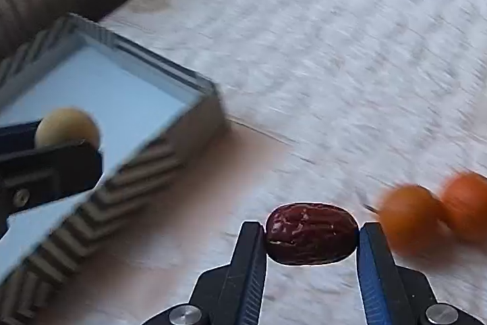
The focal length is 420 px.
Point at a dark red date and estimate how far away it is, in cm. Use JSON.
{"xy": [312, 244], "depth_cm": 11.5}
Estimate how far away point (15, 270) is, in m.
0.164
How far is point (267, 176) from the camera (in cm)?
23.3
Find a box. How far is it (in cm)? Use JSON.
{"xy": [149, 171], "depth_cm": 21.7}
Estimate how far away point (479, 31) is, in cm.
30.9
